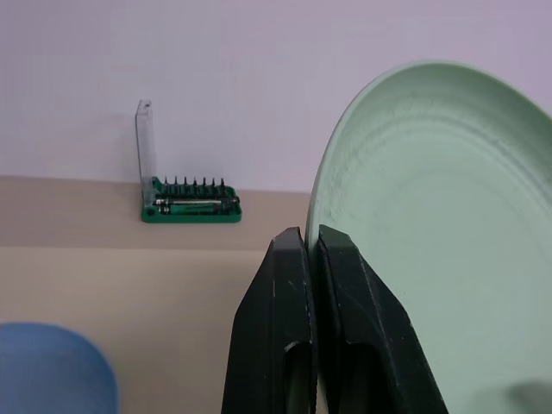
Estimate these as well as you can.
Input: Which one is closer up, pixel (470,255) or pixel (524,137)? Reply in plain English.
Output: pixel (470,255)
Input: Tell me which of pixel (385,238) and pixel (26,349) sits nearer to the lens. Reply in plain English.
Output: Pixel (385,238) sits closer.
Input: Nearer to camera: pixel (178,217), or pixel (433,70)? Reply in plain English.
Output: Pixel (433,70) sits closer.
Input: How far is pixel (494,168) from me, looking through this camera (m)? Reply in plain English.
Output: I'd say 0.171 m.
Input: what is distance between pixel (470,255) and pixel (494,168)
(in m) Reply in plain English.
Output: It comes to 0.054 m.
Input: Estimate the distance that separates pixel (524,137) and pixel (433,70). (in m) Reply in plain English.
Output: Straight line: 0.071 m.
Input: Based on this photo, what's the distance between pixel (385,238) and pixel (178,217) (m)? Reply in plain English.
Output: I get 0.430 m.
